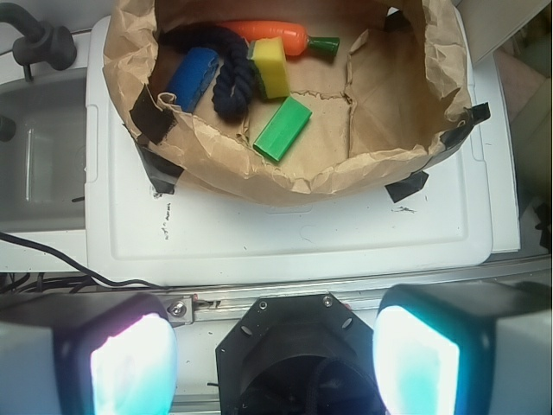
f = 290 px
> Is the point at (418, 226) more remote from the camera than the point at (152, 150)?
yes
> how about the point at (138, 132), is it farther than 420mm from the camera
no
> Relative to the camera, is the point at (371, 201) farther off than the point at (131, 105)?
yes
